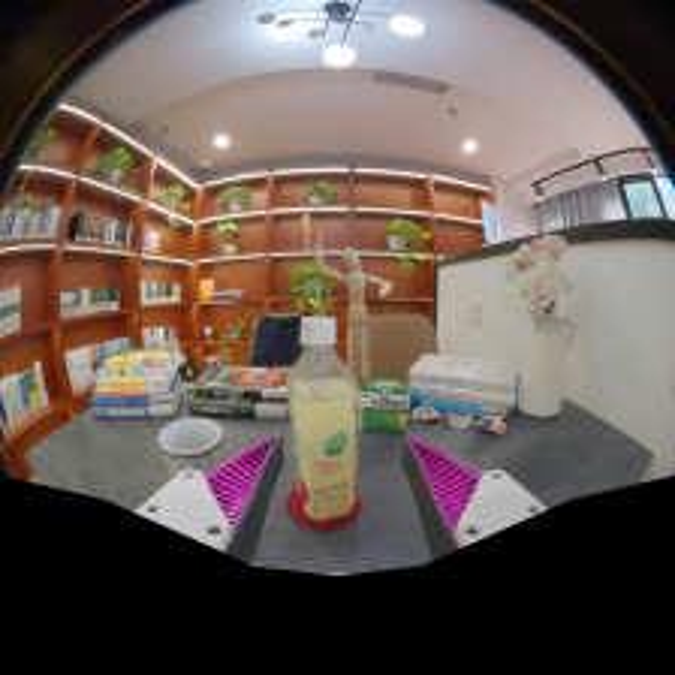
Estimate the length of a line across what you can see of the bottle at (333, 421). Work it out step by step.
Real span ≈ 5.6 cm
Opposite edges: (293, 421), (357, 421)
Span in the image = 357 - 293 = 64 px
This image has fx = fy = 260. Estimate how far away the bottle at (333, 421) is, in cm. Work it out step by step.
Distance from the camera = focal length × real span / span in the image = 260 × 5.6 / 64 = 22.8 cm
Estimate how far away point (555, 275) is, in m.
0.340
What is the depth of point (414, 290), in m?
2.479
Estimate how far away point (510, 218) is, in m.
2.289
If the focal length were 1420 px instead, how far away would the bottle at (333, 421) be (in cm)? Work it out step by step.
Distance from the camera = focal length × real span / span in the image = 1420 × 5.6 / 64 = 124.2 cm
